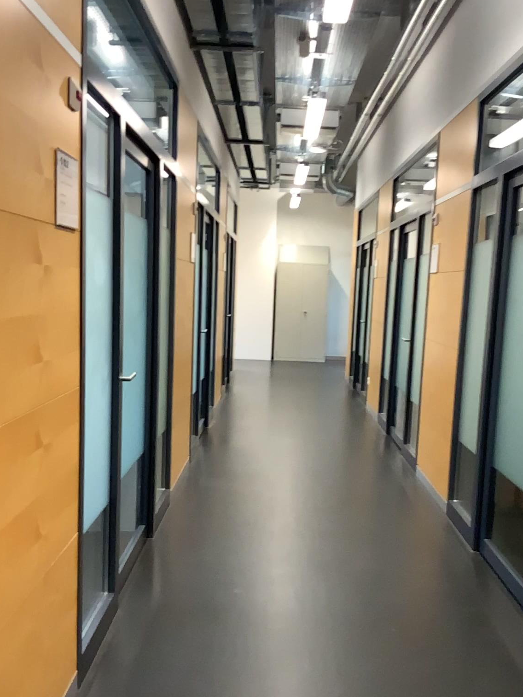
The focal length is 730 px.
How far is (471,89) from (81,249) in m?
3.07

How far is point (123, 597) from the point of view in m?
3.26

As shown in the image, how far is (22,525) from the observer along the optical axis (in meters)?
1.93

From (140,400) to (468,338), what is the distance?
1.99 metres

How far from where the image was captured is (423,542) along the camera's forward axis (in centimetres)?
411

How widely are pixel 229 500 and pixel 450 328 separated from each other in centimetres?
181

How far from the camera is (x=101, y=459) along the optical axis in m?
2.90

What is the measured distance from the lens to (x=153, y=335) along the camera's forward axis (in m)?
4.02

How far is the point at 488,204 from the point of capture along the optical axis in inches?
161

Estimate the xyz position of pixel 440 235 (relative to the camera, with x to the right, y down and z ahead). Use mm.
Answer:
(1217, -769, 4977)

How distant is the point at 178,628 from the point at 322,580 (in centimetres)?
84

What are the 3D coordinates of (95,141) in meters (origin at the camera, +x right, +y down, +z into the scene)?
(-0.57, -0.71, 2.58)

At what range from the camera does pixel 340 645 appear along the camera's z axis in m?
2.87

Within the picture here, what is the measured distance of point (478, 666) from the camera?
274 centimetres

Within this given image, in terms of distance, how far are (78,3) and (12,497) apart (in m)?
1.48

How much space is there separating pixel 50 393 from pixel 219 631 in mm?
1387

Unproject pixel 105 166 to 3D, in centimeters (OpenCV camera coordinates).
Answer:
(-59, -69, 284)

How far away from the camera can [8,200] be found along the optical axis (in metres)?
1.75
